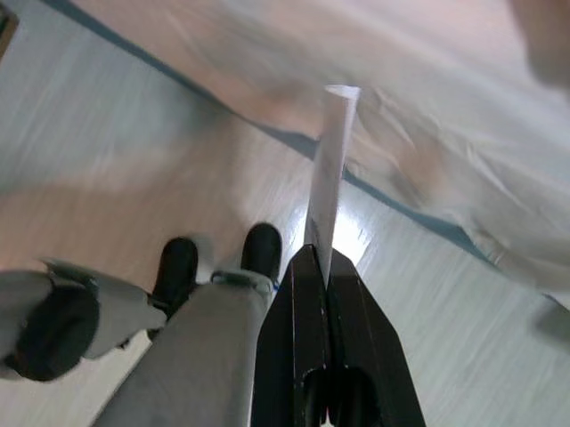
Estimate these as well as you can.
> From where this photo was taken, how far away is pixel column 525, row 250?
around 31.3 cm
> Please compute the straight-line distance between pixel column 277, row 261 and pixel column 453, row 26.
around 48.2 cm
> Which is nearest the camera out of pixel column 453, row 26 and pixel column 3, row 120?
pixel column 453, row 26
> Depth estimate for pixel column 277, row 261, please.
around 61.2 cm
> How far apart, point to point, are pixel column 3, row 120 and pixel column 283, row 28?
around 62.8 cm
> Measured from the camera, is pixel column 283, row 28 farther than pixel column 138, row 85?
no
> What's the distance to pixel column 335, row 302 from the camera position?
around 7.5 cm
